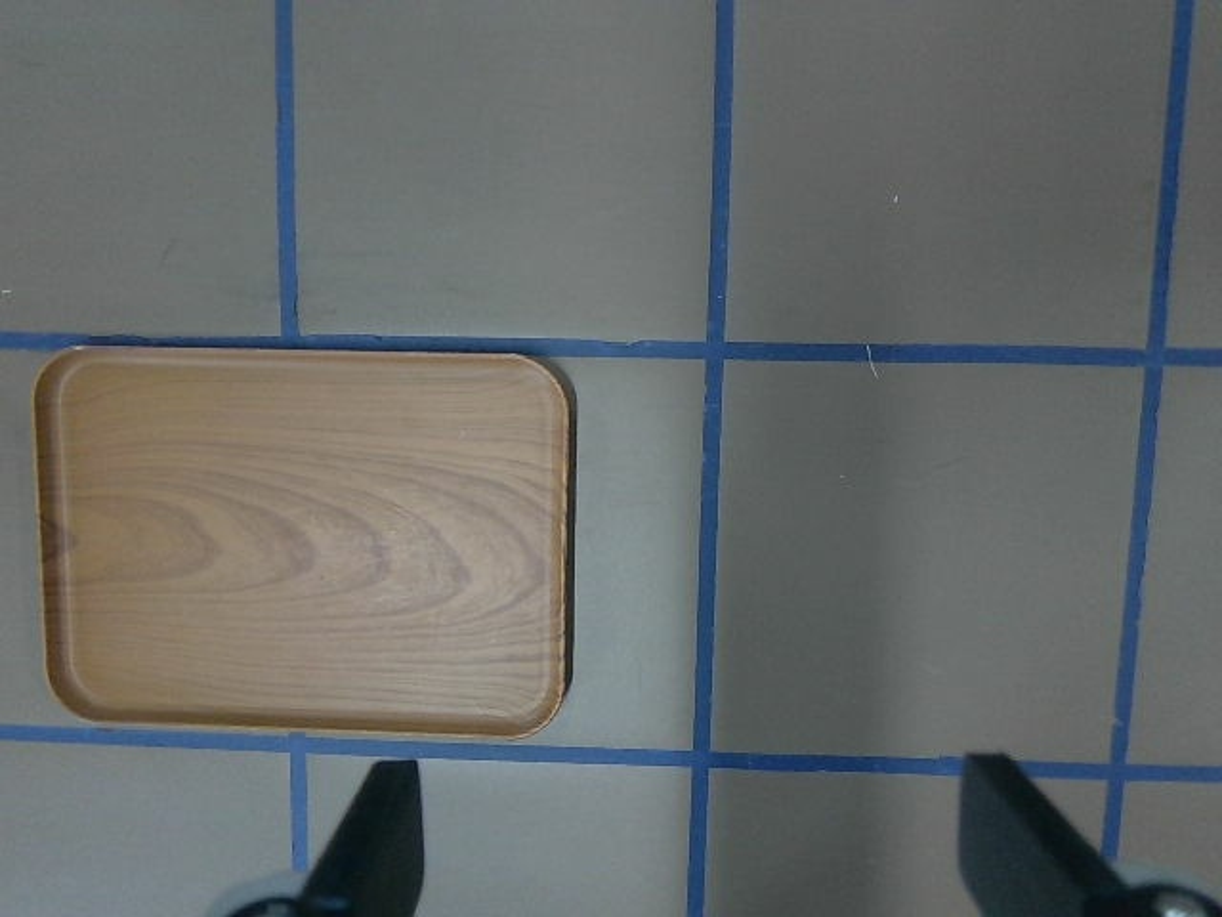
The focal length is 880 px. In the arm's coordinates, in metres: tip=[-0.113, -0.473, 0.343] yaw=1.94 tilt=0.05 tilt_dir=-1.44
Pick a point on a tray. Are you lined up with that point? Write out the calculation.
Tray: pixel (298, 539)
Spot straight below the gripper: (665, 503)
Offset right in the image ≈ -0.215 m
Offset up in the image ≈ -0.020 m
Image right, in the arm's axes = (cos(yaw), sin(yaw)) = (cos(1.94), sin(1.94)) = (-0.361, 0.933)
Image up, in the arm's axes = (-sin(yaw), cos(yaw)) = (-0.933, -0.361)
Move = offset right × image right + offset up × image up = -0.215 × (-0.361, 0.933) + (-0.020) × (-0.933, -0.361) = (0.096, -0.193) m
Goal = tip + move = (-0.113, -0.473) + (0.096, -0.193) = (-0.017, -0.666) m
Distance to move = √(0.096² + (-0.193)²) = 0.216 m
Lined up (within 0.02 m)? 0.216 ≥ 0.02, so no
